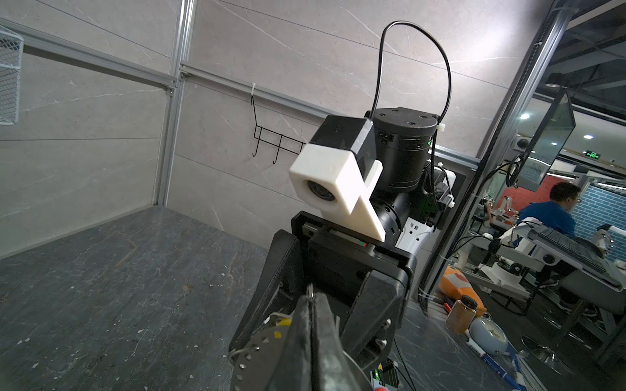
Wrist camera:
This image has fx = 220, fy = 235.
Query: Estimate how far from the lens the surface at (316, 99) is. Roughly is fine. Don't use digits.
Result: Seventy-one centimetres.
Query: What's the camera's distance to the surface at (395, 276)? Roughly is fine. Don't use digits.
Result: Fourteen centimetres.
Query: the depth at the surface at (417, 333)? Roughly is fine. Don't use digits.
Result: Sixty-two centimetres.
